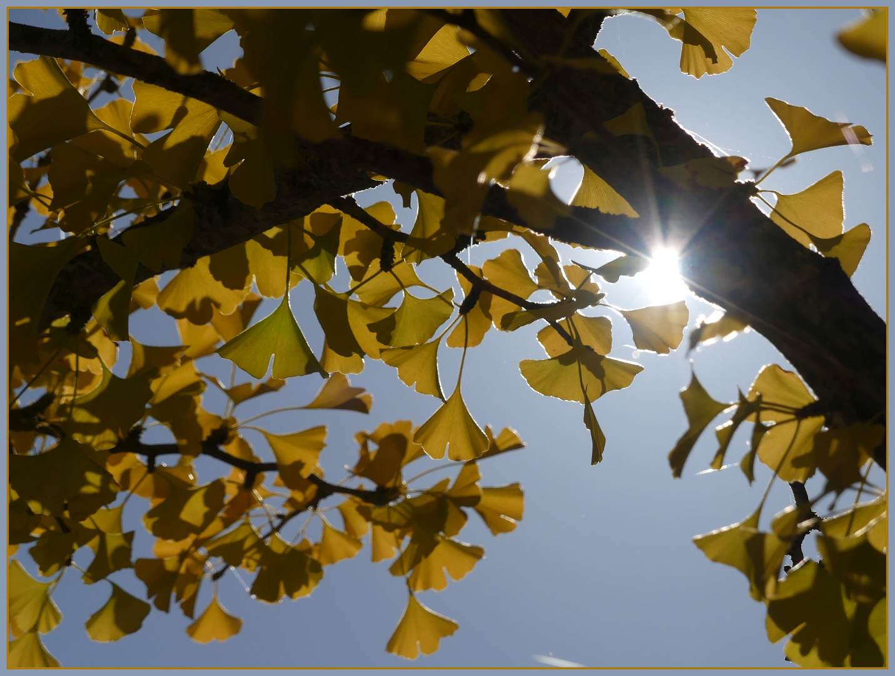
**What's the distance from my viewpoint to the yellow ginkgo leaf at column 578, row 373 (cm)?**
31.9cm.

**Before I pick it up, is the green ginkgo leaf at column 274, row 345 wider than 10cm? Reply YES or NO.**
NO.

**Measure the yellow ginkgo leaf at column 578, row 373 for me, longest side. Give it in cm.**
6.3cm.

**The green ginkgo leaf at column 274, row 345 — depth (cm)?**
34.5cm.

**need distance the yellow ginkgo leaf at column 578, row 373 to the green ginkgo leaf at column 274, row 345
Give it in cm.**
16.9cm.

